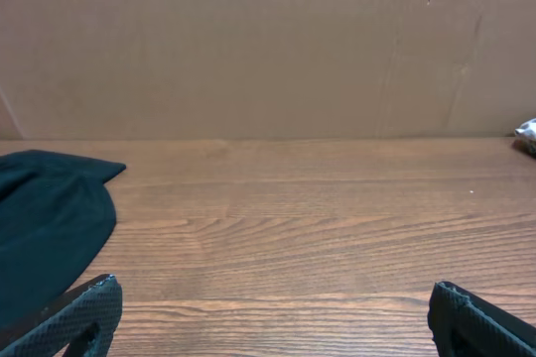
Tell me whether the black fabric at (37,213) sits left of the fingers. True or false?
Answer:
True.
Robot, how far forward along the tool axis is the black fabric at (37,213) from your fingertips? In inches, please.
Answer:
9.7
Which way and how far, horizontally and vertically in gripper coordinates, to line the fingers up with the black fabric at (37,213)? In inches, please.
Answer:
11.1 left, 5.0 down
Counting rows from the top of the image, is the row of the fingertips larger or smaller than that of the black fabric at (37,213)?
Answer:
Larger.
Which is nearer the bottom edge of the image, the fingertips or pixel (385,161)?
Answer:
The fingertips.
